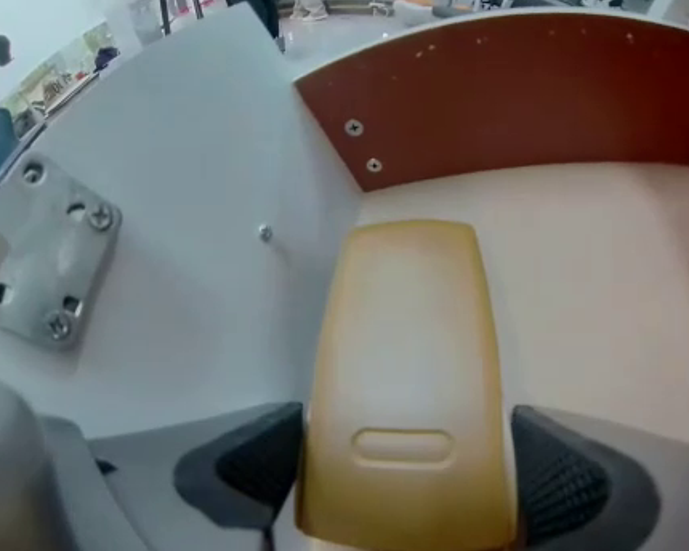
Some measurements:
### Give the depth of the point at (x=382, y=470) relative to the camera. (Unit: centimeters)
6.5

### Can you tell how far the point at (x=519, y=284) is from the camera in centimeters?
11.0

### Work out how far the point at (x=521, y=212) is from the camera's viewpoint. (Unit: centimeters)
12.5

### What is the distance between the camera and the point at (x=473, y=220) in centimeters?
14.2

